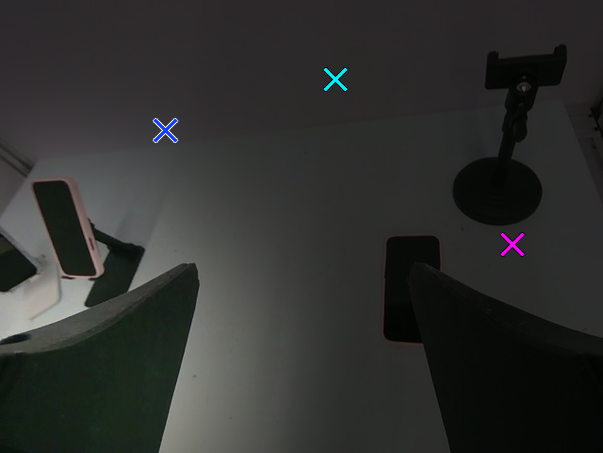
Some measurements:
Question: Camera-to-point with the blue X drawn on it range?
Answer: Approximately 73.7 centimetres

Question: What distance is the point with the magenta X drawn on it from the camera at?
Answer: Approximately 47.0 centimetres

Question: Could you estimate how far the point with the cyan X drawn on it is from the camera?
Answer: Approximately 59.5 centimetres

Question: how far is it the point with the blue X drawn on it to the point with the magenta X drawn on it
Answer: Approximately 64.5 centimetres

